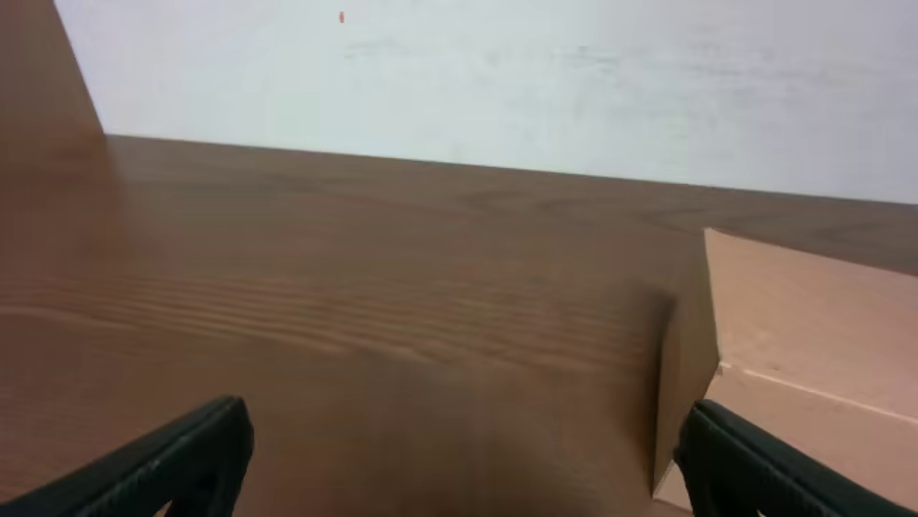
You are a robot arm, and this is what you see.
Question: Left/right offset of the container seen at [818, 345] with respect to the end effector, in inches? Just the number. Use signs: + is right.
Answer: +6

Question: What is the projected distance from the fingertips to the container seen at [818, 345] along the approach direction, in inches? Just the number.
Answer: 4

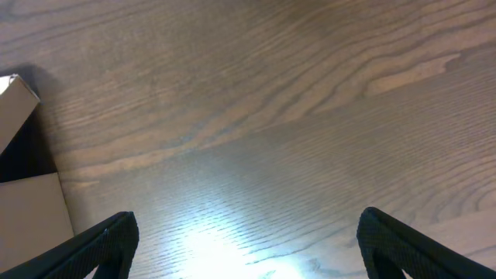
Question: Left/right offset of the box seen at [22, 209] with respect to the end effector, in inches? Just the number. Positive means right.
Answer: -10

Question: What is the projected distance from the fingertips to the box seen at [22, 209] along the approach direction, in inches? Just the number.
Answer: 6

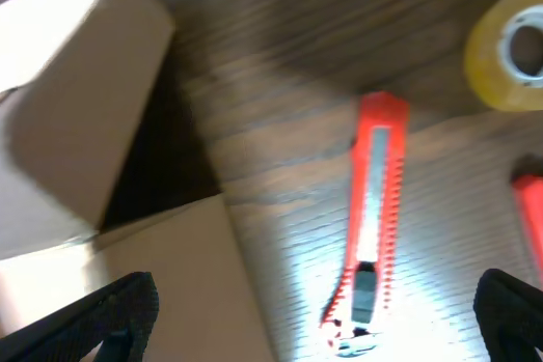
Question: Left/right offset of the tape roll seen at [534, 46] with respect to the end effector, in inches? Just the number. Positive means right.
Answer: +4

Question: What is the projected distance from the fingertips to the tape roll seen at [534, 46] along the approach direction, in inches? Just the number.
Answer: 4

